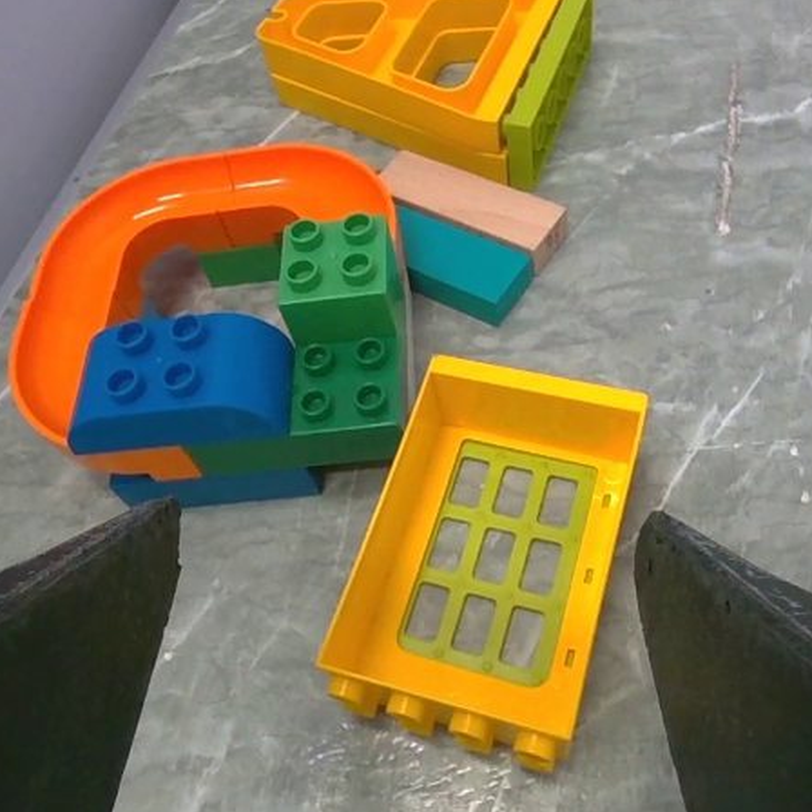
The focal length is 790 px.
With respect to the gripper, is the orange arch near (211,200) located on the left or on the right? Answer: Going by the photo, left.
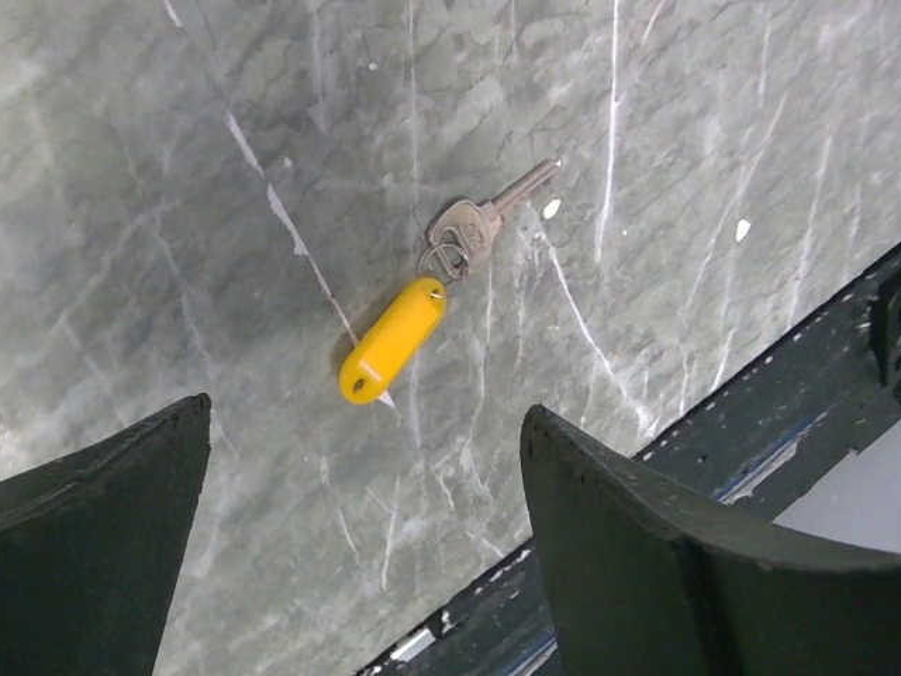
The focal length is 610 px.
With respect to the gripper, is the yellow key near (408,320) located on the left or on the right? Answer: Going by the photo, right.
